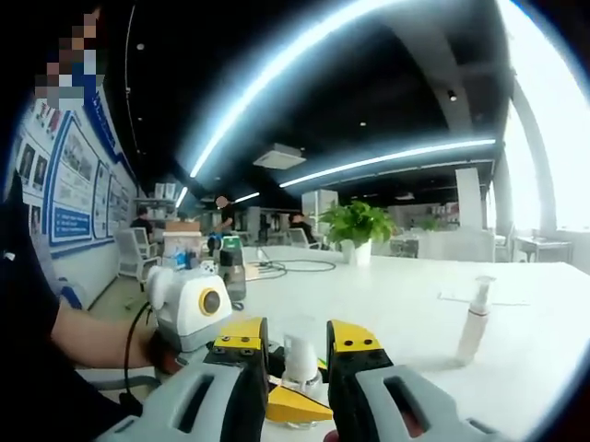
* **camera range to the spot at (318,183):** 5.3 meters
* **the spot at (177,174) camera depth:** 4.4 meters
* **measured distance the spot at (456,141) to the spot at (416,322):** 3.9 meters
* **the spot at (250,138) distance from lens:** 3.3 meters
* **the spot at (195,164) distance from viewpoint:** 4.0 meters
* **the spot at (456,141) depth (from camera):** 2.6 meters
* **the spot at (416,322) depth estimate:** 0.3 meters
